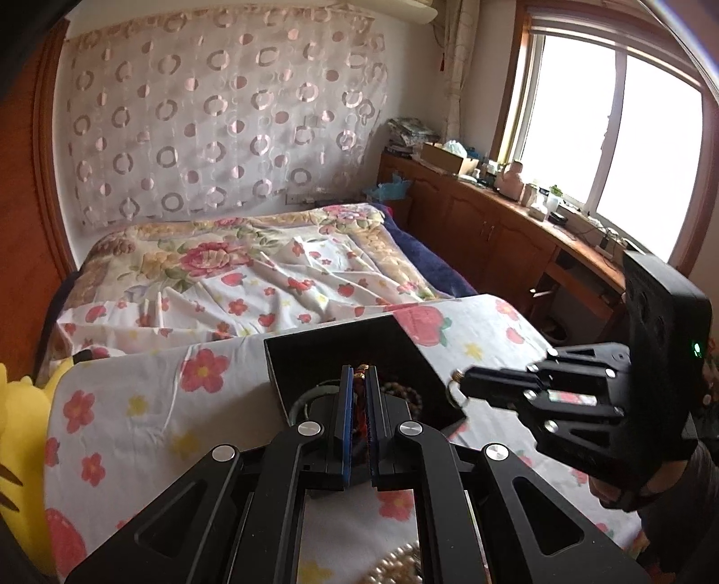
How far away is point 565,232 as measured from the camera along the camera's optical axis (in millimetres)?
1136

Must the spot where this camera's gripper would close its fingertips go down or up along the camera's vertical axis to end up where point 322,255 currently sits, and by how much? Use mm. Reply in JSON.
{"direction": "up", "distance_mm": 216}

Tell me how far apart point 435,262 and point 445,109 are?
1.46 meters

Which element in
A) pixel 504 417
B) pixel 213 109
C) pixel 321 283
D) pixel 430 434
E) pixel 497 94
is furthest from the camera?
pixel 497 94

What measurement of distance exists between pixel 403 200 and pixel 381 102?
81.5 cm

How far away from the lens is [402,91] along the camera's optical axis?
1.65 metres

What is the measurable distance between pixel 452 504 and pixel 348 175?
2.15 m

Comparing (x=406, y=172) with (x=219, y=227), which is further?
(x=406, y=172)

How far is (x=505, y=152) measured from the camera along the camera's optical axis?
1533 millimetres

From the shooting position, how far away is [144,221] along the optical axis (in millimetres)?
1403

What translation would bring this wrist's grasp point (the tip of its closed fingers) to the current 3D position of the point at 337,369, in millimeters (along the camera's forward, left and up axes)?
(139, 22, -29)

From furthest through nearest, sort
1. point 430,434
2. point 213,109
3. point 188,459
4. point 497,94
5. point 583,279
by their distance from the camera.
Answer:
point 497,94 > point 213,109 > point 583,279 > point 188,459 > point 430,434

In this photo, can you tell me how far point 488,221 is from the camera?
1.34m

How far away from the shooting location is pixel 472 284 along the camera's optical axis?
152.9cm

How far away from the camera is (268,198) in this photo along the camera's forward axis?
1809 millimetres

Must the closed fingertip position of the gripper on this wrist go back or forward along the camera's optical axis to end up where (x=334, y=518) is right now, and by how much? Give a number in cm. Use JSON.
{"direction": "forward", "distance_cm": 3.5}

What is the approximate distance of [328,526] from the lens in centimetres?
15.9

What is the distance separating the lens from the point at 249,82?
1202mm

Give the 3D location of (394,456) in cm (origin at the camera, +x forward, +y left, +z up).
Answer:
(6.9, -1.0, -4.2)

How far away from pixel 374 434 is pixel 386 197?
1.82m

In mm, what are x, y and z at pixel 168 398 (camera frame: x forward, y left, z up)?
(212, 186, -90)

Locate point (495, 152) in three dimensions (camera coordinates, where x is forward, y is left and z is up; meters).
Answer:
(1.529, -0.945, 1.063)

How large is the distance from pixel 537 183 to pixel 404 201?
92.2 centimetres

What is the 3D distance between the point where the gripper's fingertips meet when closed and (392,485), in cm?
6.9

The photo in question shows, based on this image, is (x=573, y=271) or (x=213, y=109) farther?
(x=213, y=109)

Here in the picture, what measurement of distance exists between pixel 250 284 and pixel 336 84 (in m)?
1.59

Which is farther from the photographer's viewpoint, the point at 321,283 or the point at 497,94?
the point at 497,94
